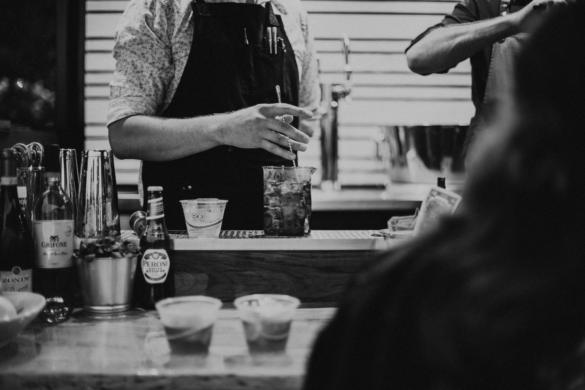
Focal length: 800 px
distance camera to the bar mat seen at (261, 234) ... 1.65 m
measured depth of the wine bottle seen at (54, 241) ... 1.41 m
the peroni beer bottle seen at (154, 256) camera range ... 1.44 m
the plastic cup seen at (267, 320) to the wine bottle seen at (54, 241) straight line ... 0.44 m
estimated depth of the plastic cup seen at (267, 320) ... 1.23 m
